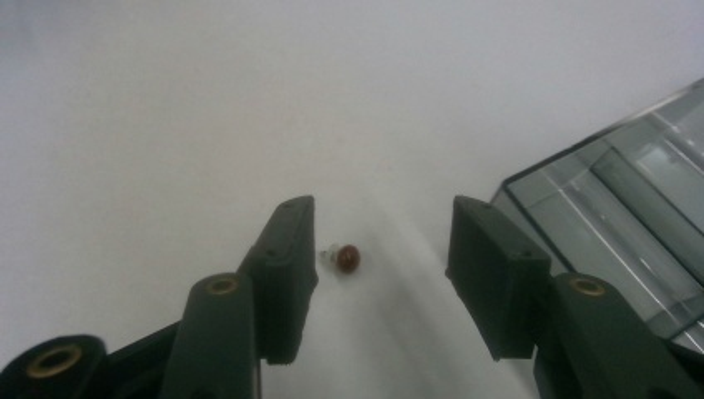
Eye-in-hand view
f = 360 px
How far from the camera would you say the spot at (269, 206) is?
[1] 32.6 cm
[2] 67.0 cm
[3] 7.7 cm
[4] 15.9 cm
[4] 15.9 cm
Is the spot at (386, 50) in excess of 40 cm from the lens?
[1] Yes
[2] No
[2] No
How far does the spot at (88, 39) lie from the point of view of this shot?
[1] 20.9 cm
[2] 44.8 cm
[1] 20.9 cm
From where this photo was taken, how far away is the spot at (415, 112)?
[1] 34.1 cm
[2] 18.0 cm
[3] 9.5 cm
[2] 18.0 cm
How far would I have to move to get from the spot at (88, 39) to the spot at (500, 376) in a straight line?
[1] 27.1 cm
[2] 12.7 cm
[1] 27.1 cm
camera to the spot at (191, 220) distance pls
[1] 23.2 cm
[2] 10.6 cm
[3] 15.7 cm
[3] 15.7 cm
